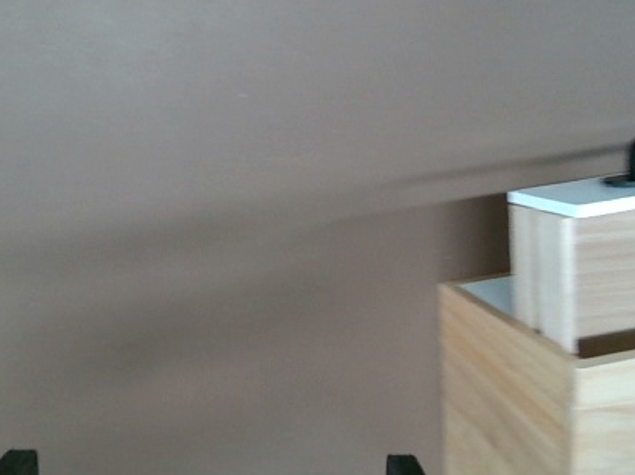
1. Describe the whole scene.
A plain grey-brown wall with soft shadows fills most of the view. On the right is a pale wooden box-like unit with a smaller white-topped piece above it, and a dark object sits partly in view on top. Two dark gripper tips show along the bottom edge.
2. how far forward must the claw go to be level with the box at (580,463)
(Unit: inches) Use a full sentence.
Along the gripper's pointing direction, the box at (580,463) lies ahead of the fingertips by 9.2 inches.
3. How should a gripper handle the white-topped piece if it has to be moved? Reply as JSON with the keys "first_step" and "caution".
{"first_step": "Clear the dark item off the white top", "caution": "Grip the sides gently and keep it level to avoid scratching the surfaces"}
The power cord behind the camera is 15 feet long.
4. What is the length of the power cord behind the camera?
The power cord is 15 feet long.
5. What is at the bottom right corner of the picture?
It is a light wood-coloured, box-like piece of furniture.
